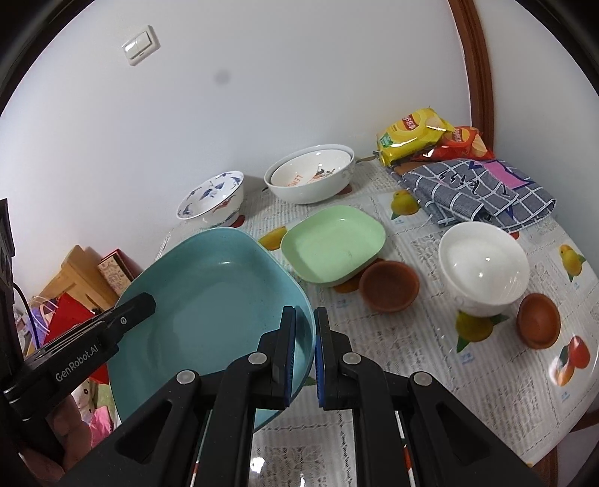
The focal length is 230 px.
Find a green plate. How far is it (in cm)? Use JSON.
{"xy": [336, 242], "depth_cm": 36.7}
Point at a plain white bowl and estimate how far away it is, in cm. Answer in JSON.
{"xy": [323, 188], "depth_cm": 40.5}
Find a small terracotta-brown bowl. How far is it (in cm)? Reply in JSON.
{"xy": [389, 284], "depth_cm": 26.7}
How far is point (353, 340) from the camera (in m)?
0.252
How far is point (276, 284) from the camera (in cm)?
13.3
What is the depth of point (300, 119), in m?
0.482
